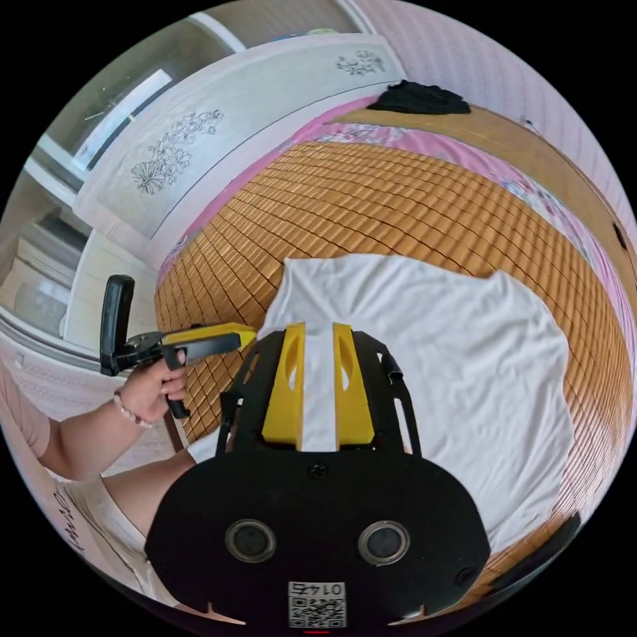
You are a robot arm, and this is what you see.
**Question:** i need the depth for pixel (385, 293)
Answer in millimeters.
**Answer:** around 212 mm

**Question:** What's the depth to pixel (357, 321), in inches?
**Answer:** around 8.4 in

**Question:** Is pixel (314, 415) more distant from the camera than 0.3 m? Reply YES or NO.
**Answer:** NO

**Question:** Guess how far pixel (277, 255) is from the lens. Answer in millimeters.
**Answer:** around 306 mm

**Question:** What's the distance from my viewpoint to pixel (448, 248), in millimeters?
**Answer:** around 201 mm

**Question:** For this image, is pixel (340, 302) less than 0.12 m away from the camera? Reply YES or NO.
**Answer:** NO

